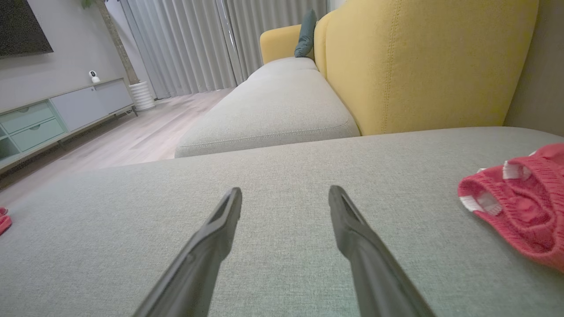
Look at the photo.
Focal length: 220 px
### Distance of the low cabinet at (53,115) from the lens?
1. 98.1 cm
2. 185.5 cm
2. 185.5 cm

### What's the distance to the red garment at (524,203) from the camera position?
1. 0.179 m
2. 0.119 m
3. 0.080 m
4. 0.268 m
1. 0.179 m

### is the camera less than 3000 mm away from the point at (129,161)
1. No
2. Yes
2. Yes

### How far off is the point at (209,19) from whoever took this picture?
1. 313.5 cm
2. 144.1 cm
1. 313.5 cm

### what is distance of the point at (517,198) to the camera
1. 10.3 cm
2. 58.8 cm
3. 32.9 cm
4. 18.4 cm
4. 18.4 cm

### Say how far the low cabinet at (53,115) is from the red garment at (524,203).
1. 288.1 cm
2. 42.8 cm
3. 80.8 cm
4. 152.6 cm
1. 288.1 cm

